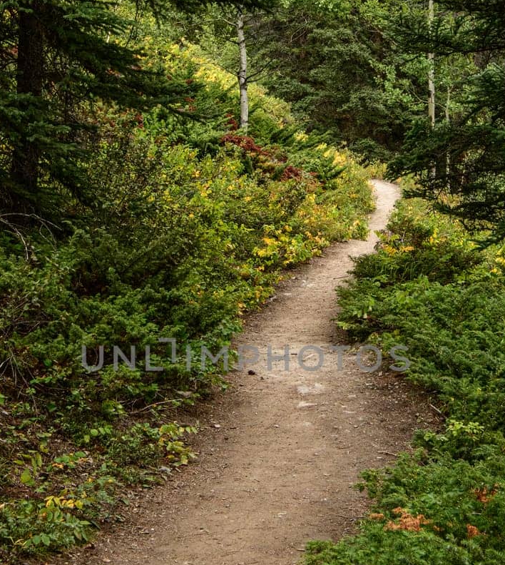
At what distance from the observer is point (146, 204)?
37.6 ft

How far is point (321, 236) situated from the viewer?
63.6 ft

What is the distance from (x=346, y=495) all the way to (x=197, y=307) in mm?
3408

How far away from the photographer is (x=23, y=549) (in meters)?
6.25

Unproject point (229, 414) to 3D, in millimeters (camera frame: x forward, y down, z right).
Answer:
(9943, 1659, -290)

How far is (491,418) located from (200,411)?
3512mm

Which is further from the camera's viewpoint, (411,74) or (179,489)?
(411,74)

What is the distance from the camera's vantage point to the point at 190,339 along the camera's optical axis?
10.0 metres

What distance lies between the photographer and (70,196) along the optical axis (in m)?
10.8

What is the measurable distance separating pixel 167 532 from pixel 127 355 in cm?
255

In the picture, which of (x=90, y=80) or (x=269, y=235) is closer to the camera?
(x=90, y=80)

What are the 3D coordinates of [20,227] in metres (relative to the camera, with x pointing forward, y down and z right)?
(10.03, -0.66, -2.88)

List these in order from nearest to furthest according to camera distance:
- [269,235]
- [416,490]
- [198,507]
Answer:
[416,490]
[198,507]
[269,235]

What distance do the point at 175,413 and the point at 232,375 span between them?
1.78 meters

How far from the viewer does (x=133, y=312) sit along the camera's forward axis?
9467 mm

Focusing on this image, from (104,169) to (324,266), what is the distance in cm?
723

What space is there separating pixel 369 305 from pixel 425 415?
3.17 m

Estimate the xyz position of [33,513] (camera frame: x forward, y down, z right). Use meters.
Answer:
(6.61, 1.95, -1.85)

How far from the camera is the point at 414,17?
12.2 meters

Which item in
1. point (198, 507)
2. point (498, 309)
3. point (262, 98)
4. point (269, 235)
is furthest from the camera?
point (262, 98)

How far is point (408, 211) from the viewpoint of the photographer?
1862cm

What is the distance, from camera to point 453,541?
4455 millimetres

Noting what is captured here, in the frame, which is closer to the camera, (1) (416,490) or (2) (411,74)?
(1) (416,490)
